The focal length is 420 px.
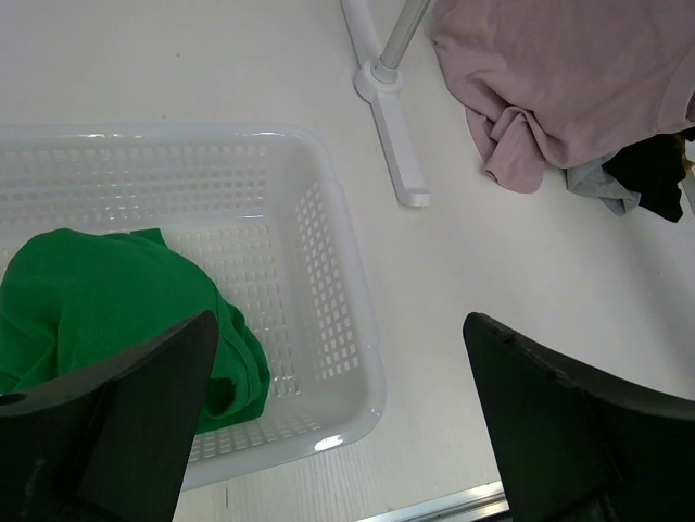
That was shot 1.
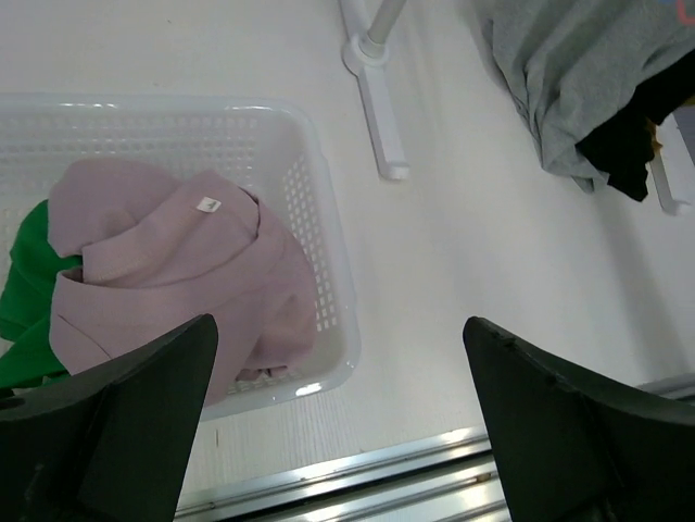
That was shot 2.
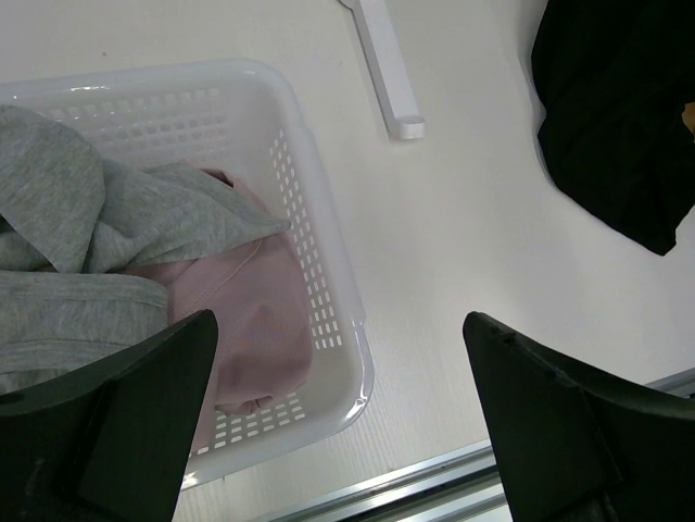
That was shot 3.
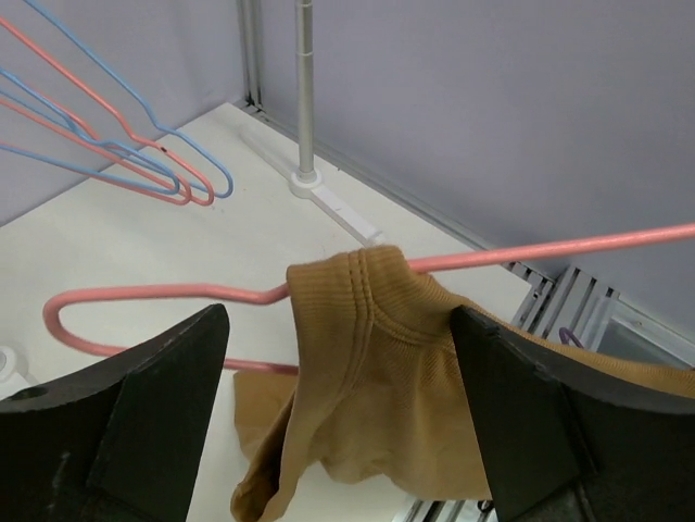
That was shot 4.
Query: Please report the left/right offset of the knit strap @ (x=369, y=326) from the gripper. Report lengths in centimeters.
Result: right by 0.9 centimetres
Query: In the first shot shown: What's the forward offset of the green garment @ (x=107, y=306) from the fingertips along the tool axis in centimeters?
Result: around 7.8 centimetres
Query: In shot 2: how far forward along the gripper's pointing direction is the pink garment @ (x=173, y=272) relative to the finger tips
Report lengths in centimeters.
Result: around 9.7 centimetres
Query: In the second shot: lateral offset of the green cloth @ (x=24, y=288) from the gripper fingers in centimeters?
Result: left by 23.8 centimetres
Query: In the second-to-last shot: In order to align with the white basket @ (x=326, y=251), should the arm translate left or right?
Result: left
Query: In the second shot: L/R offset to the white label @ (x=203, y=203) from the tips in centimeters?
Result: left by 11.0 centimetres
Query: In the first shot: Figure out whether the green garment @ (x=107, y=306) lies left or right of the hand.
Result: left
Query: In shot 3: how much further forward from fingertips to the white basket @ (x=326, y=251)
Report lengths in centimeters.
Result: around 11.0 centimetres
